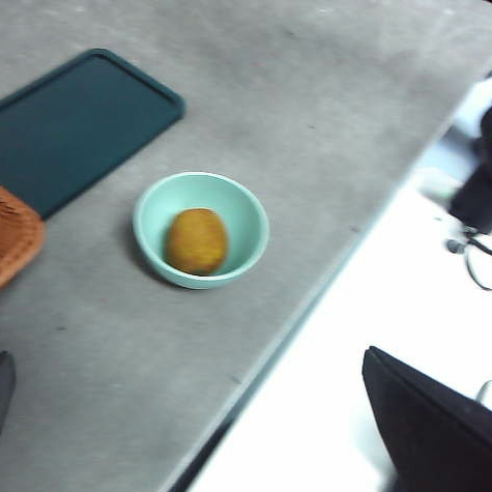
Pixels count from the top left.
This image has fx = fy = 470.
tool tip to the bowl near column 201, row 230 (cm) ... 31.1
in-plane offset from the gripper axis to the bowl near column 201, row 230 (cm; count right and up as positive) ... (0.8, -6.3)
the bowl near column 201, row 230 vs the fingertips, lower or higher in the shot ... higher
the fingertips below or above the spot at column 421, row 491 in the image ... above
